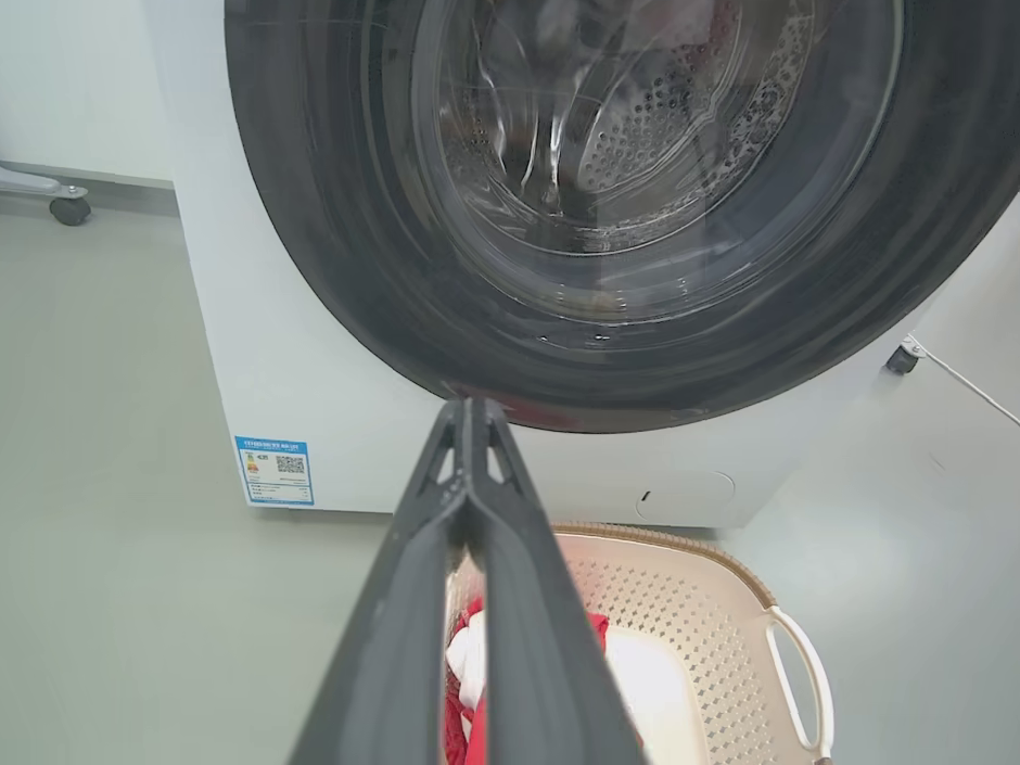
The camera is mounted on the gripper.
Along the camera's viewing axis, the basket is 52.3cm out.
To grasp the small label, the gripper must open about 7.0cm.
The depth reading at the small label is 54.1cm.
